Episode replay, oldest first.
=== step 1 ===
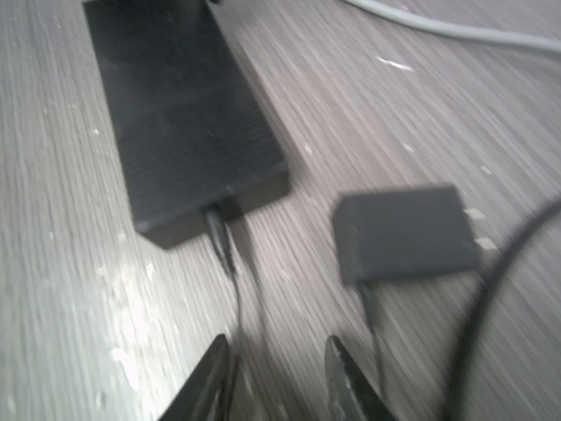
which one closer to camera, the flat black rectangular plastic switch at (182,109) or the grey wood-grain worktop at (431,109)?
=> The flat black rectangular plastic switch.
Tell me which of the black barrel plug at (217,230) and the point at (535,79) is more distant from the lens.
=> The point at (535,79).
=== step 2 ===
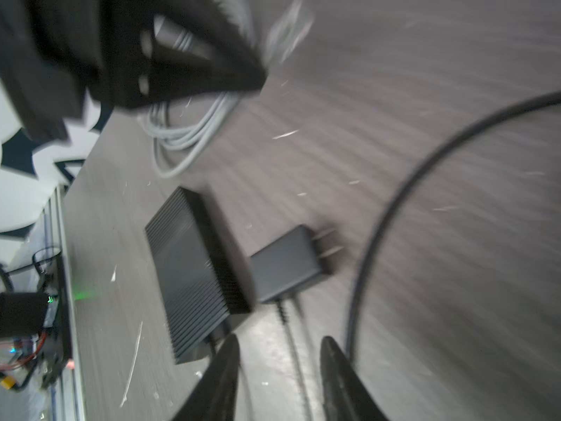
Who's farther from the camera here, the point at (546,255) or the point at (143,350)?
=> The point at (143,350).
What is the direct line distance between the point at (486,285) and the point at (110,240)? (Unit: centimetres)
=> Approx. 42 cm.
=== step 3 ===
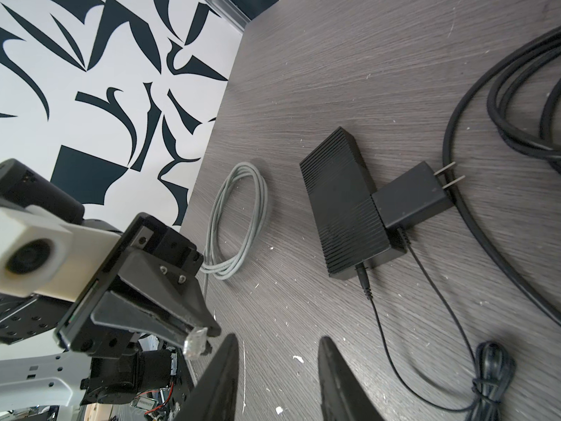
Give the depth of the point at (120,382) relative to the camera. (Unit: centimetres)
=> Approx. 38 cm.
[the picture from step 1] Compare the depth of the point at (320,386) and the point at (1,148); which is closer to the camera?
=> The point at (320,386).
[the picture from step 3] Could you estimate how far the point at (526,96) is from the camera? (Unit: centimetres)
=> Approx. 17 cm.
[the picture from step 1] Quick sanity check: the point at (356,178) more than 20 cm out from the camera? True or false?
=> False.
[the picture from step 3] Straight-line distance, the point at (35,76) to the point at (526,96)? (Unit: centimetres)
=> Approx. 79 cm.
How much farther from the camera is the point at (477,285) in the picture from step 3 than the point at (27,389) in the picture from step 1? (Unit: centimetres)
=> 7 cm.
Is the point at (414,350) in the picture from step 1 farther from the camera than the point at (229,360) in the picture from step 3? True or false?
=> True.
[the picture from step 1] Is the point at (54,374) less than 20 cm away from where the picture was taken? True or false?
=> True.
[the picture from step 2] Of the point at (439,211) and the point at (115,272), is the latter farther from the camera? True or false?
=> True.
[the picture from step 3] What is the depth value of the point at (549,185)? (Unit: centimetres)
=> Approx. 15 cm.
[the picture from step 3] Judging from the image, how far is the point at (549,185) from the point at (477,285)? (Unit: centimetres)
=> Approx. 7 cm.
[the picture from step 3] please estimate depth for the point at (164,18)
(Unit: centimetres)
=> Approx. 60 cm.
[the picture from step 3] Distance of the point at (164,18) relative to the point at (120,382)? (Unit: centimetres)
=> Approx. 75 cm.
